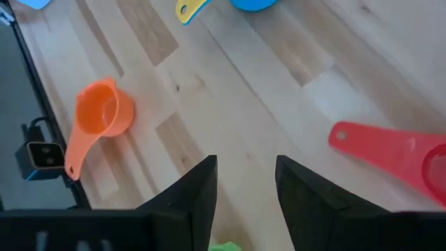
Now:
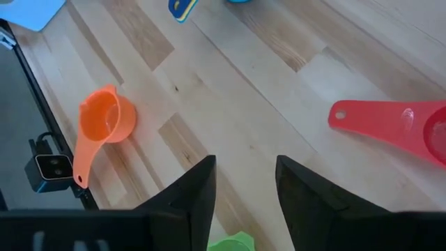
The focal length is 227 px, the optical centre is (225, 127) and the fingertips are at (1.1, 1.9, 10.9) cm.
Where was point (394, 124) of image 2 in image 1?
[393, 153]
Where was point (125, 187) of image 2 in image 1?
[118, 183]
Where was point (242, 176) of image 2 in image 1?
[236, 184]
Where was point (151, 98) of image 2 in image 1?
[151, 94]
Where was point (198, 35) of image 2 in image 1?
[204, 34]
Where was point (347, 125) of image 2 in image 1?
[346, 147]
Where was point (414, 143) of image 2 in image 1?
[411, 175]
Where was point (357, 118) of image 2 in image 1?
[357, 141]
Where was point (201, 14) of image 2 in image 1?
[210, 14]
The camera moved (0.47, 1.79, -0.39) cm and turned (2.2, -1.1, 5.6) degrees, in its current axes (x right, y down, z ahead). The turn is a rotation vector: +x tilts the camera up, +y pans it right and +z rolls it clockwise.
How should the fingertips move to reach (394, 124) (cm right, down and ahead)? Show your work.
Same point in image 1: (393, 153)
Lens distortion: small
Corrected for the turn = (393, 153) rotated by (-2.2, 1.1, -5.6) degrees = (403, 145)
Parallax in y = 145 - 124 = 21 px
Pixels from centre = 145 - 127 = 18 px
Depth = (focal length * move down - pixels from centre * move ahead) / parallax = (227 * 1.79 - 18 * (-0.39)) / 21 = (406.33 - (-7.02)) / 21 = 413.35 / 21 = 19.7 cm
Right of the camera = (x - centre x) * depth / focal length = (394 - 225) * 19.7 / 227 = 14.7 cm
Down from the camera = (y - centre y) * depth / focal length = (124 - 127) * 19.7 / 227 = -0.3 cm
From the fingertips = (right, down, depth) - fingertips = (14.7, -0.3, 19.7) - (1.1, 1.9, 10.9) = (13.6, -2.2, 8.8) cm
Would closing now pinch that exact spot? no
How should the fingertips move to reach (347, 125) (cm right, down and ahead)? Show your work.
Same point in image 1: (346, 147)
Lens distortion: small
Corrected for the turn = (346, 147) rotated by (-2.2, 1.1, -5.6) degrees = (354, 144)
Parallax in y = 144 - 125 = 19 px
Pixels from centre = 144 - 127 = 17 px
Depth = (focal length * move down - pixels from centre * move ahead) / parallax = (227 * 1.79 - 17 * (-0.39)) / 19 = (406.33 - (-6.63)) / 19 = 412.96 / 19 = 21.7 cm
Right of the camera = (x - centre x) * depth / focal length = (347 - 225) * 21.7 / 227 = 11.7 cm
Down from the camera = (y - centre y) * depth / focal length = (125 - 127) * 21.7 / 227 = -0.2 cm
From the fingertips = (right, down, depth) - fingertips = (11.7, -0.2, 21.7) - (1.1, 1.9, 10.9) = (10.6, -2.1, 10.8) cm
Would closing now pinch that exact spot? no
